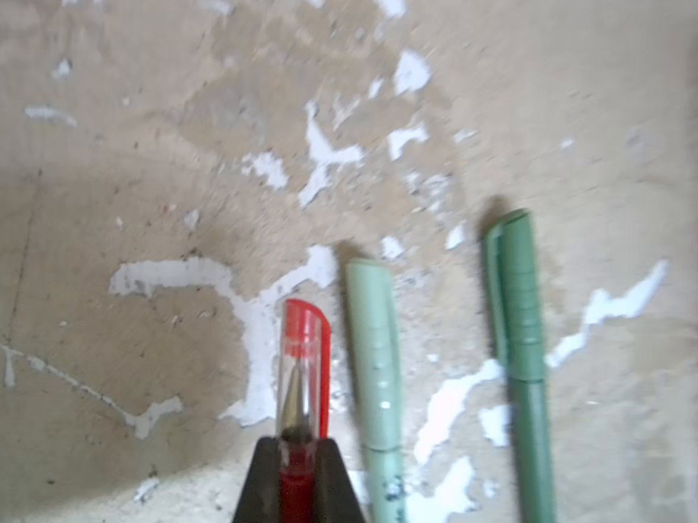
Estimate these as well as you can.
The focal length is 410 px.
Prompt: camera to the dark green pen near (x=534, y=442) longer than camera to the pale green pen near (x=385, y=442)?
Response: yes

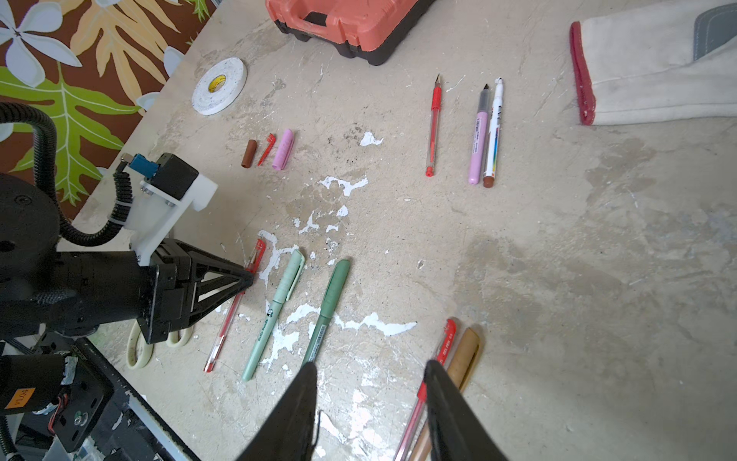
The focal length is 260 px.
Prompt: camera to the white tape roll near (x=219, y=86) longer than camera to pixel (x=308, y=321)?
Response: yes

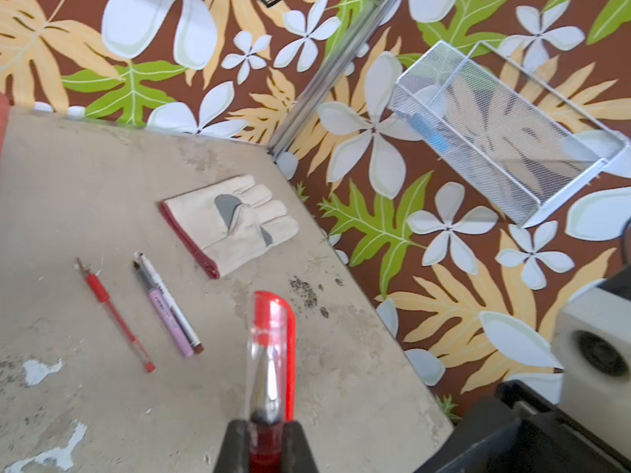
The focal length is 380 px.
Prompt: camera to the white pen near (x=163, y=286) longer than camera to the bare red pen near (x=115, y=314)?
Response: yes

